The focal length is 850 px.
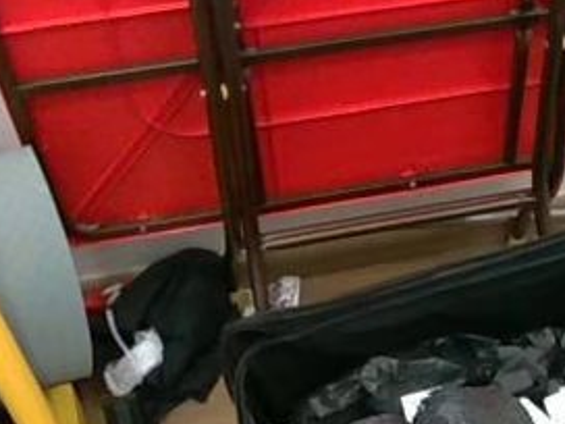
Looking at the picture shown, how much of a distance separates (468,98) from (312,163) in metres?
0.21

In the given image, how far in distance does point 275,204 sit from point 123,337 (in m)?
0.28

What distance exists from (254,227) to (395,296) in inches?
10.34

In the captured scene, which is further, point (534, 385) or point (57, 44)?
point (57, 44)

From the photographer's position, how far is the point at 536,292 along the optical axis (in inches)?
34.95

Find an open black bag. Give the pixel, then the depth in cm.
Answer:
[532, 362], 83.4 cm

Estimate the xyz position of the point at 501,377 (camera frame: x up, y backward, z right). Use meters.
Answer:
(-0.168, -0.831, 0.224)

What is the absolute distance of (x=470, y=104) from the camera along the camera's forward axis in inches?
42.01

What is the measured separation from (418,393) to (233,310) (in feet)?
1.30

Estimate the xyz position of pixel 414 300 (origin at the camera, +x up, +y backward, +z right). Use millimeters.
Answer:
(-91, -849, 135)

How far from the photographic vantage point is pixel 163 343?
45.45 inches

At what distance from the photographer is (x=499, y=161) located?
3.680 feet

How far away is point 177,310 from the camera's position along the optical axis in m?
1.16

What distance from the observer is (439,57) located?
1.02m

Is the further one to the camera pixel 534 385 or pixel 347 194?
pixel 347 194

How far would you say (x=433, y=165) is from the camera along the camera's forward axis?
1119mm

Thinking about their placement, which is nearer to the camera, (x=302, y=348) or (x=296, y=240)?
(x=302, y=348)

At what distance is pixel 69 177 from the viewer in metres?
1.05
